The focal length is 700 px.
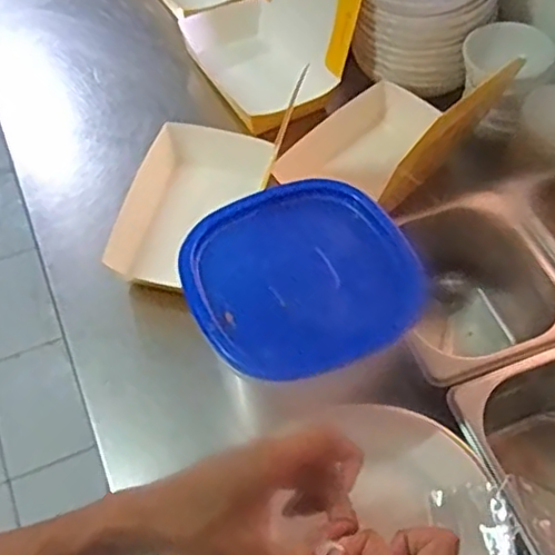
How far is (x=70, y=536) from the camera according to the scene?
40.6 centimetres

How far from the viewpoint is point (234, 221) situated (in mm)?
549

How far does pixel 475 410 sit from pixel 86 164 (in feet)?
1.798

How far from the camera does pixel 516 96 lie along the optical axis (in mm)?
754

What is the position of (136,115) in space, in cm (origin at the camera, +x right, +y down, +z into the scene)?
(-17.7, -20.4, 89.1)

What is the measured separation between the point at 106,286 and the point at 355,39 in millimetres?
397

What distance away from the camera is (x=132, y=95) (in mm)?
910

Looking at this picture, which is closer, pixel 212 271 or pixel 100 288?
pixel 212 271

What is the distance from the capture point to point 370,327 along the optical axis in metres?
0.498

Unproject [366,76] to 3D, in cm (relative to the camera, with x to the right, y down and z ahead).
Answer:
(10.7, -24.0, 83.7)

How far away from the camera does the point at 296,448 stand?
41.5 centimetres

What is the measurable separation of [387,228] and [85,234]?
37.9 cm

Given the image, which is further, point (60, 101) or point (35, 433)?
point (35, 433)

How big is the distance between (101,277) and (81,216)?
0.097 meters

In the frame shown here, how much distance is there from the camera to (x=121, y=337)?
712 millimetres

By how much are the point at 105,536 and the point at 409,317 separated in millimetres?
244

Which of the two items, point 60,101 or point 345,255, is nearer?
point 345,255

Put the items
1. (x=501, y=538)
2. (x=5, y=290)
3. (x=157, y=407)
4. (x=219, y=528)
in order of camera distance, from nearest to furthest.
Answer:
(x=219, y=528) → (x=501, y=538) → (x=157, y=407) → (x=5, y=290)

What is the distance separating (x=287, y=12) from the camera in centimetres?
93.2

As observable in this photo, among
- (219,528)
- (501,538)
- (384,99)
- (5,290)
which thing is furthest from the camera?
(5,290)

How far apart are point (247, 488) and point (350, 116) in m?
0.519

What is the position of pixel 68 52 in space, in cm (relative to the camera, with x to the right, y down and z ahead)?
(-28.6, -30.8, 97.7)

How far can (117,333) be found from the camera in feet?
2.345
